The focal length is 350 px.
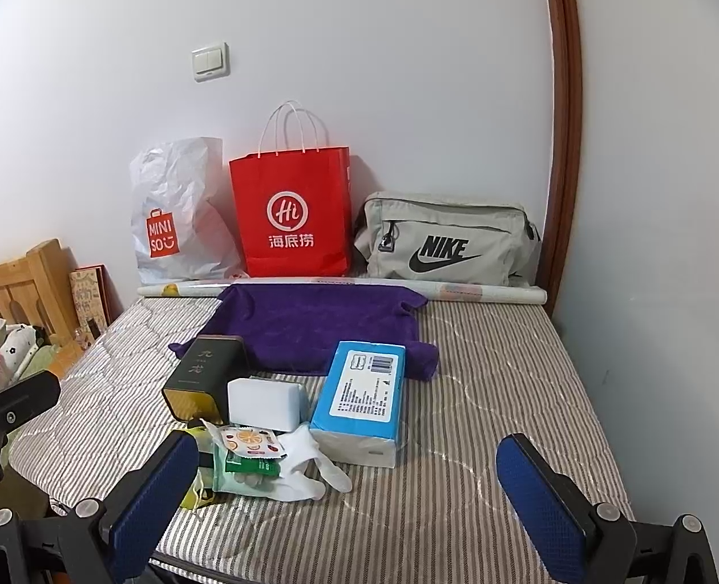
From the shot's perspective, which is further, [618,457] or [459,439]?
[618,457]

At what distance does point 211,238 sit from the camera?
70.0 cm

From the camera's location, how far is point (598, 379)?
57.9 centimetres

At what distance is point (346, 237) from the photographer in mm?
735

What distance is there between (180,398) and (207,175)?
475 millimetres

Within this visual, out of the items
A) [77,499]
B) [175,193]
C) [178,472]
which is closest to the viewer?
[178,472]

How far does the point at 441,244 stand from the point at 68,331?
3.835 feet

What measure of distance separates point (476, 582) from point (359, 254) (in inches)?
26.10

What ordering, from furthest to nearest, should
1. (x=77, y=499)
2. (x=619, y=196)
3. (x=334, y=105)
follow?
(x=334, y=105)
(x=619, y=196)
(x=77, y=499)

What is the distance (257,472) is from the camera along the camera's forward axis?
0.972 feet

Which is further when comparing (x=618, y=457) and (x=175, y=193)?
(x=175, y=193)

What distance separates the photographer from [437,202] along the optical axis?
0.675m

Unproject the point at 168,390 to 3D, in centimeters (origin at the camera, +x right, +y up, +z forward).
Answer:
(-23.8, -11.8, 37.8)

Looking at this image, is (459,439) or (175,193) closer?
(459,439)

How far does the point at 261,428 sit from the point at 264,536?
130mm

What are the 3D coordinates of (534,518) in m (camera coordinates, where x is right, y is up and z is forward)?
(0.049, -0.060, 0.072)

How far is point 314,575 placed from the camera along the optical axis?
241mm

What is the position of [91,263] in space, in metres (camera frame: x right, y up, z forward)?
(-0.858, 0.120, 0.890)

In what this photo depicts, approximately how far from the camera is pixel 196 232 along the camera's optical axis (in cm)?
66.3

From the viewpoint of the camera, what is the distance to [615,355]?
0.529m

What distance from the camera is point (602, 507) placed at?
2.32 inches

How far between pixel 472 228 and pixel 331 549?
599 mm

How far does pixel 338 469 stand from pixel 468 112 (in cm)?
73.7
